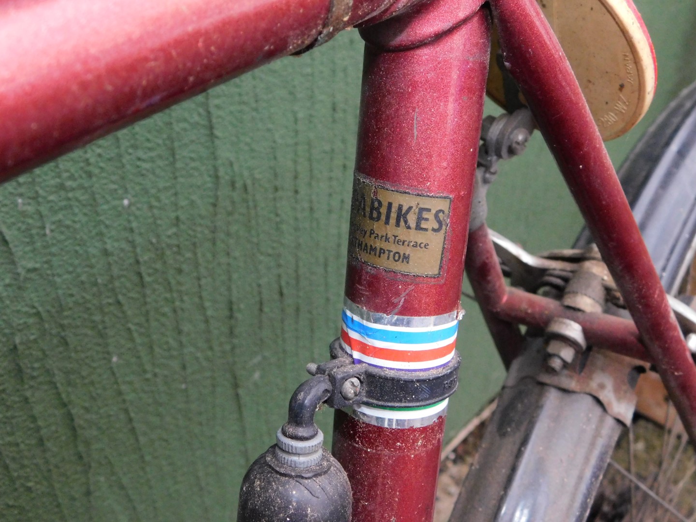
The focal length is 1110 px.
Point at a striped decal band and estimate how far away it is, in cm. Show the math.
Pixel: (398, 340)
Endpoints: (341, 333), (454, 345)
Span in the image = sqrt((454 - 341)**2 + (345 - 333)**2) = 114 px
Physical span ~ 2.9 cm
Distance = focal length * physical span / span in the image = 1110 * 2.9 / 114 = 28.2 cm
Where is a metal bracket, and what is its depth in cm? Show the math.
Pixel: (385, 383)
Endpoints: (307, 370), (456, 387)
Span in the image = sqrt((456 - 307)**2 + (387 - 370)**2) = 150 px
Physical span ~ 3.8 cm
Distance = focal length * physical span / span in the image = 1110 * 3.8 / 150 = 28.1 cm
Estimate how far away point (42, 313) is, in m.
0.363
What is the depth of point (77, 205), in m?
0.362
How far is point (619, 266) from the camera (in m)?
0.327
